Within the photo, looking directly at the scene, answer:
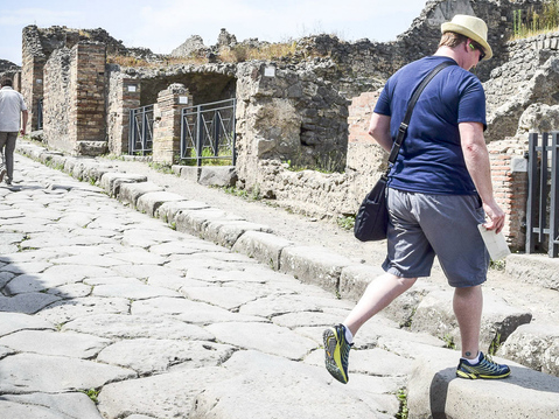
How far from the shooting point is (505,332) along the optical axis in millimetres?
3466

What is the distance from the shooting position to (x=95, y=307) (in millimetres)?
4112

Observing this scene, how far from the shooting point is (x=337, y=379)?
2672 mm

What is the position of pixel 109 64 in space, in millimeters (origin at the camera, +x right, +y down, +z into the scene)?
(-4505, -3856, 17253)

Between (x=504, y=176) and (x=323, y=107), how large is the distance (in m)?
5.54

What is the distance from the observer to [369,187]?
7.86 m

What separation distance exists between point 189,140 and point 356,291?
30.0ft

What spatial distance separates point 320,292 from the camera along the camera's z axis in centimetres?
498

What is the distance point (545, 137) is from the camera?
19.4 ft

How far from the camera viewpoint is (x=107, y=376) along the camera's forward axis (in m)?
2.94

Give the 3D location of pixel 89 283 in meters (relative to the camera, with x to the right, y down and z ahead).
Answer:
(-1.38, 0.53, 4.78)

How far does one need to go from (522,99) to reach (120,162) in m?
9.09

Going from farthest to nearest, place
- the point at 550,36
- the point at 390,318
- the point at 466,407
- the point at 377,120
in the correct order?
the point at 550,36
the point at 390,318
the point at 377,120
the point at 466,407

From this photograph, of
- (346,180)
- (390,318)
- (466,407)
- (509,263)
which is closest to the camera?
(466,407)

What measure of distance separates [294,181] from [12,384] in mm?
7027

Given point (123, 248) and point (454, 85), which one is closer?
point (454, 85)

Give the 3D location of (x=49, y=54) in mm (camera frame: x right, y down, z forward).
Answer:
(-8069, -5488, 23056)

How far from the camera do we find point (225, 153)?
12.8m

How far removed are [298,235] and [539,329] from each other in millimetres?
4511

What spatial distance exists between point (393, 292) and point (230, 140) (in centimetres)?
956

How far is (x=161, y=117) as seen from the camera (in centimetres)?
1377

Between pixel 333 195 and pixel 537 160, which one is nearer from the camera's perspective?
pixel 537 160

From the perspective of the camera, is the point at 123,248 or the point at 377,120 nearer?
the point at 377,120
